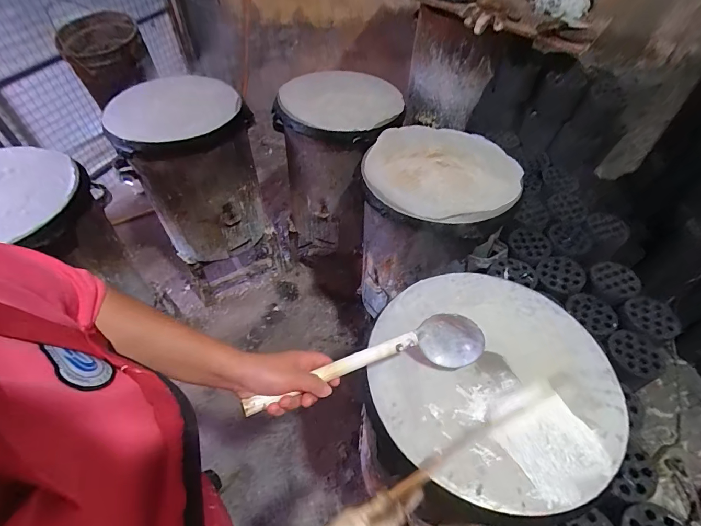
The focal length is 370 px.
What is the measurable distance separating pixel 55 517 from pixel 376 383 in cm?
43.0

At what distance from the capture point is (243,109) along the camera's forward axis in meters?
1.20

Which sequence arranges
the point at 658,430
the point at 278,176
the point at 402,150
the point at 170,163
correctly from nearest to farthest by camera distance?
1. the point at 402,150
2. the point at 170,163
3. the point at 658,430
4. the point at 278,176

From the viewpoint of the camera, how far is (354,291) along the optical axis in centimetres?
153.9

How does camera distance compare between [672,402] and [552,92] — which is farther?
[672,402]

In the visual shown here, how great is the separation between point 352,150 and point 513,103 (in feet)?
1.80

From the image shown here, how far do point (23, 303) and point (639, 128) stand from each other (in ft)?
7.91

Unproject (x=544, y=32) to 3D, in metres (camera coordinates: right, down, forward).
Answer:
(0.571, -0.679, 1.080)

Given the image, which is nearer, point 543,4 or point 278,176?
point 543,4

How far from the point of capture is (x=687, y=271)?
55.50 inches

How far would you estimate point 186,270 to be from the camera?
1.92 metres

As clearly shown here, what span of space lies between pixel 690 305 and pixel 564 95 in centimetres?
101.4

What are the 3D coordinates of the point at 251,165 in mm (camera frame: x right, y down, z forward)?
(-344, -337, 1264)

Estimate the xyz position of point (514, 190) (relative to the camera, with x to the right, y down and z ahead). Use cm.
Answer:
(37.6, -16.7, 84.1)

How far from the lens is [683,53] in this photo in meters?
1.66

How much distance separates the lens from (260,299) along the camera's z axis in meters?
1.60

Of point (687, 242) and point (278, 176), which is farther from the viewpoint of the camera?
point (278, 176)

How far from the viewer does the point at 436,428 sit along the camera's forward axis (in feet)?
1.72

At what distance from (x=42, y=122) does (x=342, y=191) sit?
2025 mm

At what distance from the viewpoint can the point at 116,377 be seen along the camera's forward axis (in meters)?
0.29

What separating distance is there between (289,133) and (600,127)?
900 millimetres

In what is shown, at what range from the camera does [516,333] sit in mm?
642

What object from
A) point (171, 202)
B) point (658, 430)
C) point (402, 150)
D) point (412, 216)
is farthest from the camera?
point (658, 430)
